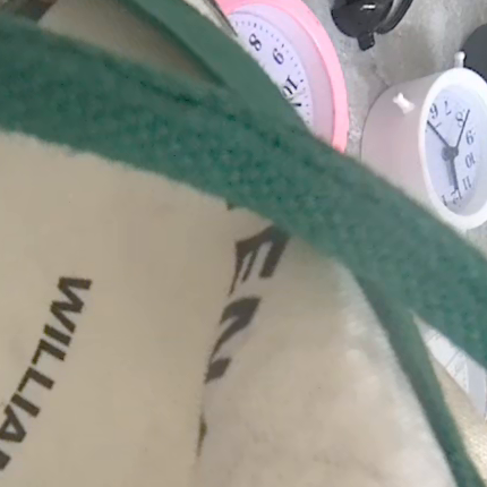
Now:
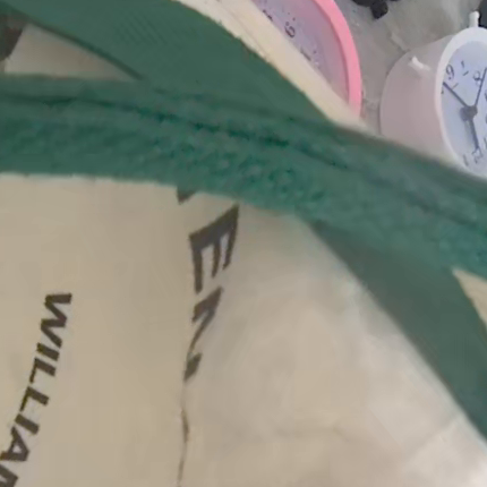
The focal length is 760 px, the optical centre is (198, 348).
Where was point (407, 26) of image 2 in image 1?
[392, 61]
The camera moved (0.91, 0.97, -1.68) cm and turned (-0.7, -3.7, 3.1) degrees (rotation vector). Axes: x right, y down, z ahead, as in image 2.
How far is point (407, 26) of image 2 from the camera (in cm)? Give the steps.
In image 1: (392, 61)
Lens distortion: small, but non-square pixels can throw off triangulation
Depth by eye ~ 47.2 cm
